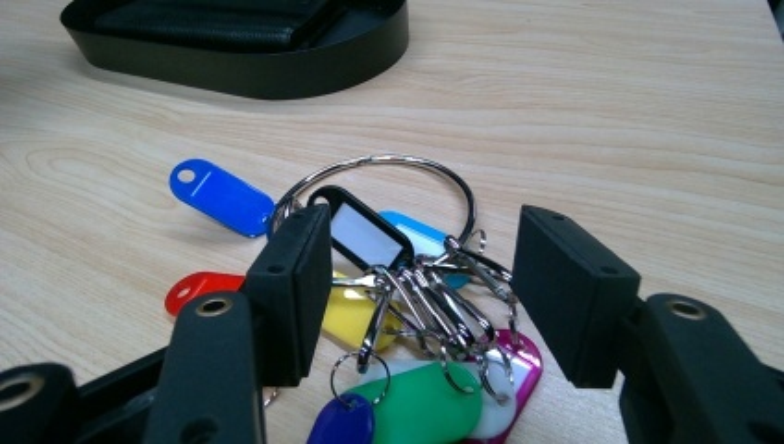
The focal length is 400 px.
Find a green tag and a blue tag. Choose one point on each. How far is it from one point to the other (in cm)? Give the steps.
Green tag: pixel (420, 409), depth ≈ 11.0 cm
Blue tag: pixel (220, 197), depth ≈ 16.8 cm
Offset in the image plane ≈ 10.1 cm
Depth offset = 16.8 - 11.0 = 5.8 cm
Total distance = sqrt(offset in the image plane^2 + depth offset^2) = sqrt(10.1^2 + 5.8^2) = 11.6 cm
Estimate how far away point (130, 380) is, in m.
0.064
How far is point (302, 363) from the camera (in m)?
0.076
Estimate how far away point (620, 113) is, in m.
0.215
